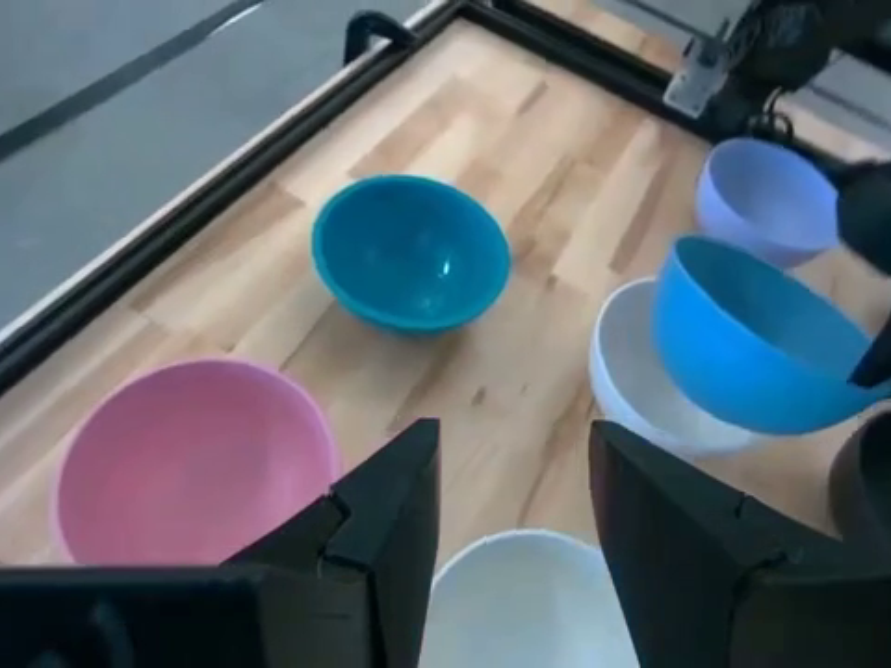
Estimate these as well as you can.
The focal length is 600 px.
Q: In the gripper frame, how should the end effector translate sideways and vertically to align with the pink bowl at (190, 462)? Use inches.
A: Left: 7.7 inches / down: 6.3 inches
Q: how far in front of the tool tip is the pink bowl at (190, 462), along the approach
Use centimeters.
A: ~25.5 centimeters
